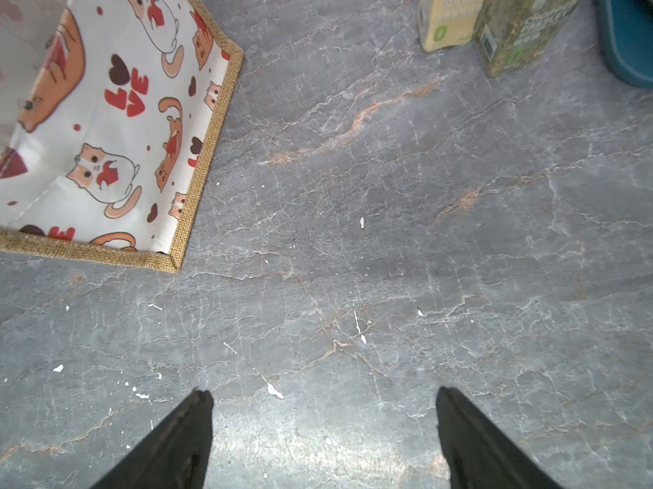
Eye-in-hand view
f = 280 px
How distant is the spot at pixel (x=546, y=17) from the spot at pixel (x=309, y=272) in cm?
23.4 cm
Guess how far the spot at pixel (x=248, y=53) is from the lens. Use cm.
28.9 cm
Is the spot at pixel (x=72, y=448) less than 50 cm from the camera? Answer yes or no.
yes
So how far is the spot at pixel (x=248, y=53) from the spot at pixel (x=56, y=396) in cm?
36.5 cm
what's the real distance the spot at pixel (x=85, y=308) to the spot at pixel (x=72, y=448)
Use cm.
11.7 cm
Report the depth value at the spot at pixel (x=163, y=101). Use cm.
21.2 cm
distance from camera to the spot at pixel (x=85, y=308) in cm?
27.9 cm
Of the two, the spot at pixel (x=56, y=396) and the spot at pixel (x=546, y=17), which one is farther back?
the spot at pixel (x=56, y=396)
